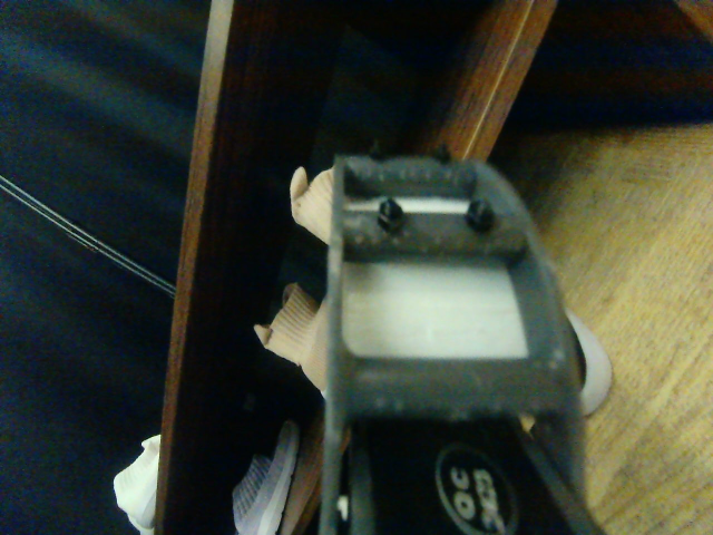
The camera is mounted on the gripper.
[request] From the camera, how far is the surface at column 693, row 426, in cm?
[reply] 12.7 centimetres
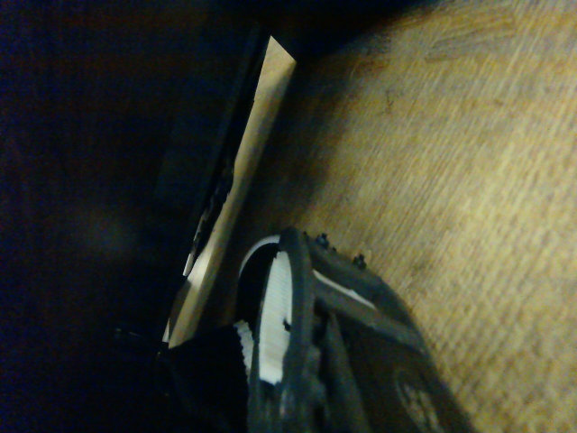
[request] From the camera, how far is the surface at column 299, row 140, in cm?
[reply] 20.1 centimetres
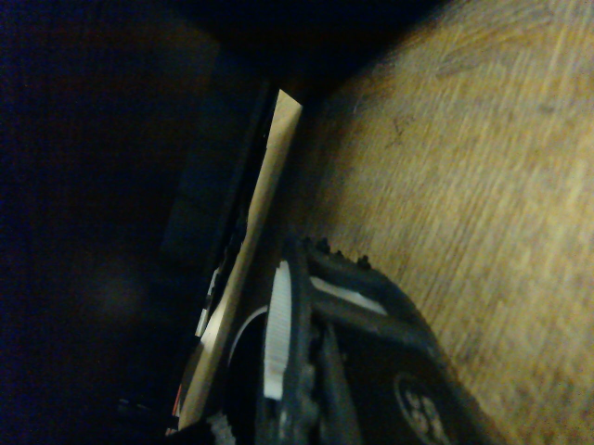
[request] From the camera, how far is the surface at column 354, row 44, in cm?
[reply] 15.6 centimetres
